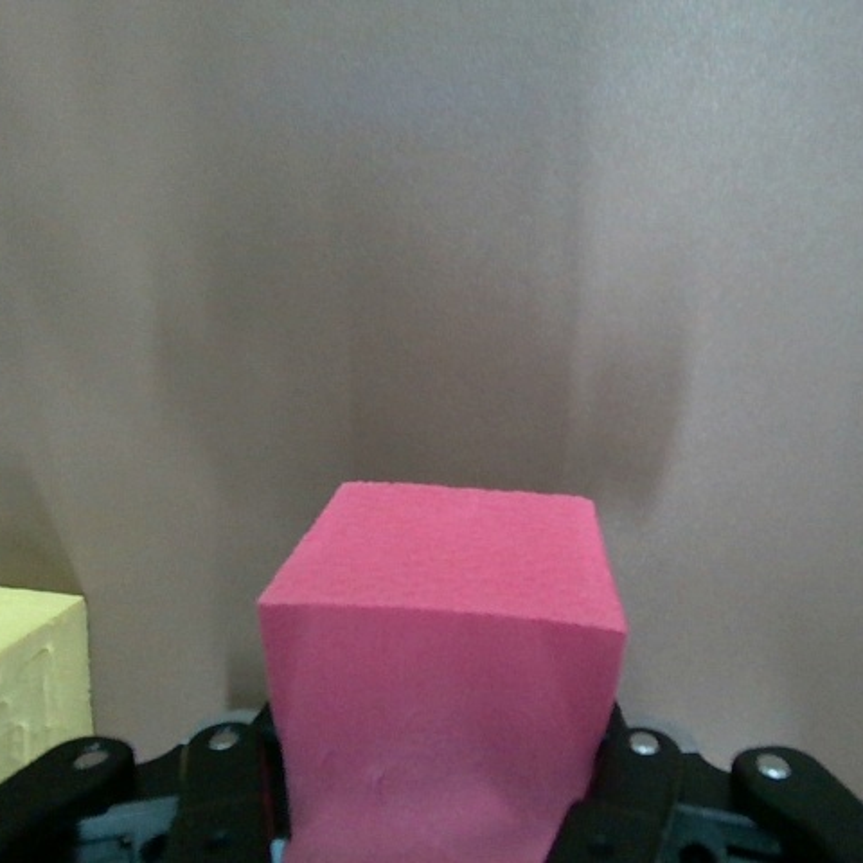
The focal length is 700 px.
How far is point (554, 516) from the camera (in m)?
0.149
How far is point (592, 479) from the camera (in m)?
0.196
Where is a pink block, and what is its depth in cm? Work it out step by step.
Position in the image: (444, 624)
Edges: (268, 673), (617, 673)
Size in pixels = 617 - 268 = 349 px
Real size ~ 5.6 cm
Distance from the camera = focal length * real size / size in pixels = 700 * 5.6 / 349 = 11.2 cm
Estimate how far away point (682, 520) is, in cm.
19.5
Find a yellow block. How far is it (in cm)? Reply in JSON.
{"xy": [0, 651], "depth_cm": 18.7}
